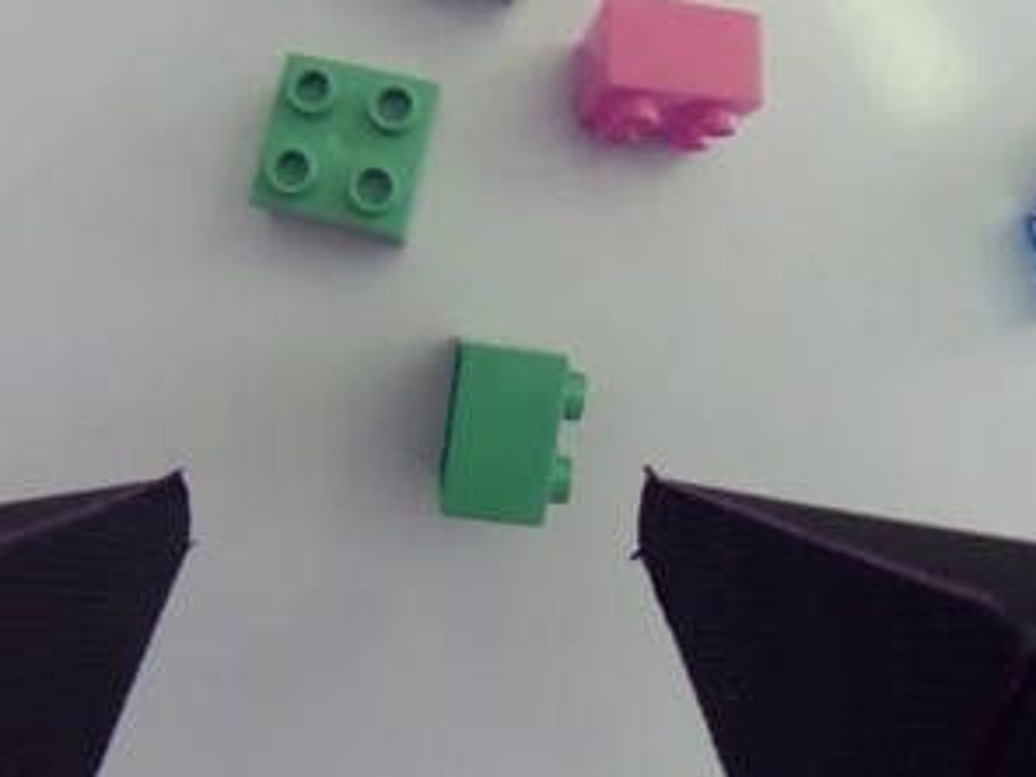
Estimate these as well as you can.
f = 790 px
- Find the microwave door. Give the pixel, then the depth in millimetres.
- This photo doesn't show any microwave door.
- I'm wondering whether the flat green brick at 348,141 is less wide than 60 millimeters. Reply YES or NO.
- YES
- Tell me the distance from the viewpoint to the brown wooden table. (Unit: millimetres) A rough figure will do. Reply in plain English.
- I'd need a view that shows the brown wooden table, and this one doesn't.
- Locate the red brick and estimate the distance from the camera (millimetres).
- 673,68, 137 millimeters
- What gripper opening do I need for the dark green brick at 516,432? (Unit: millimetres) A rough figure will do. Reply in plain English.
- Close to 21 millimeters.
